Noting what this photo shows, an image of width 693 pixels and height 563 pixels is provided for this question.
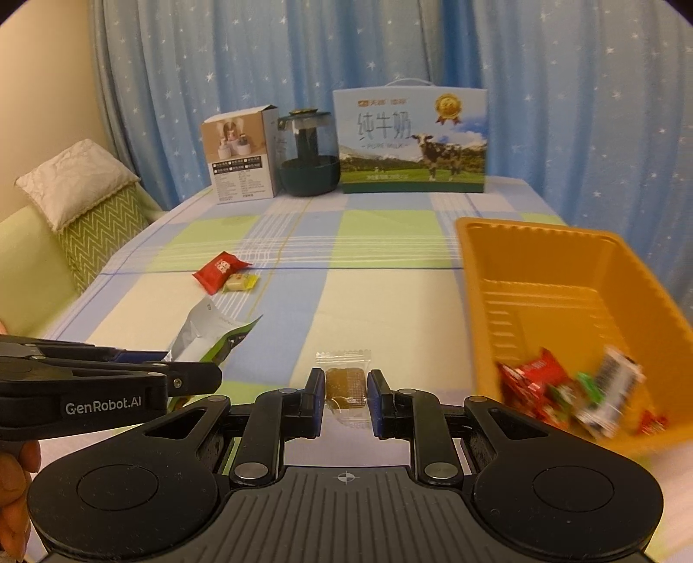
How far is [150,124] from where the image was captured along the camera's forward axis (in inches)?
42.02

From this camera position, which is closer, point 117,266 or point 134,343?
point 134,343

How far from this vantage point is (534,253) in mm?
312

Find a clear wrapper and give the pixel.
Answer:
(344,383)

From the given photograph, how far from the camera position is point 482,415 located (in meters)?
0.078

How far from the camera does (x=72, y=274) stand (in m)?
0.953

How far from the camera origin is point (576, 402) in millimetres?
174

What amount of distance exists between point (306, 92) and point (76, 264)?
3.324 ft

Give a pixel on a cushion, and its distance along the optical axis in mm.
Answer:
[82, 204], 862 mm

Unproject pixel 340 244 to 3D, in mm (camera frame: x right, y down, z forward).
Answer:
(-6, -75, 434)

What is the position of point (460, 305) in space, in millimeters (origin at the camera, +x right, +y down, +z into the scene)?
(117, 6, 314)

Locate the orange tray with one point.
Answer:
[485, 277]

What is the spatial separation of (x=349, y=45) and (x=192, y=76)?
59.7 cm

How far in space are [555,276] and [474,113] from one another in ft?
1.115

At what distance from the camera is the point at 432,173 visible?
0.550 m

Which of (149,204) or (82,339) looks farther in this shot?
(149,204)

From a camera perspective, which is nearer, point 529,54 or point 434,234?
point 434,234

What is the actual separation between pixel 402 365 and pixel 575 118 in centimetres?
71.7

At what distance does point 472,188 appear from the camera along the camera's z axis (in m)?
0.554

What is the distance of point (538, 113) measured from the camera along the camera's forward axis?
1.843 feet
